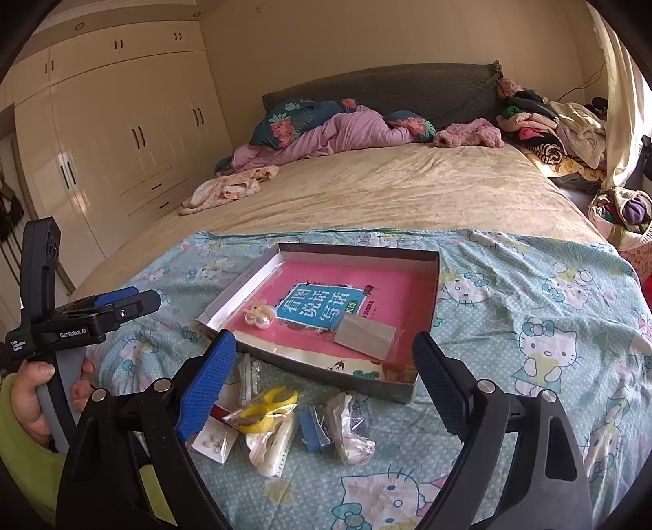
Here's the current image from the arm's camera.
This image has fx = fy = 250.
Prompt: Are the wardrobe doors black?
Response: No, the wardrobe doors are cream-white.

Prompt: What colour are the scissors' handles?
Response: Yellow

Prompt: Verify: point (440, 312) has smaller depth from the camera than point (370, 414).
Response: no

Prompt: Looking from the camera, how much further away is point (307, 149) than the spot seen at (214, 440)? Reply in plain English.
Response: About 123.9 cm.

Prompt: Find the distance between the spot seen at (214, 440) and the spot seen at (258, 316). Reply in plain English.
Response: Just about 17.7 cm.

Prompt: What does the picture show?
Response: A hand-held gripper is over a bed with a shallow open box, scissors and small packaged items on a blue Hello Kitty sheet, with clothes and wardrobes behind.

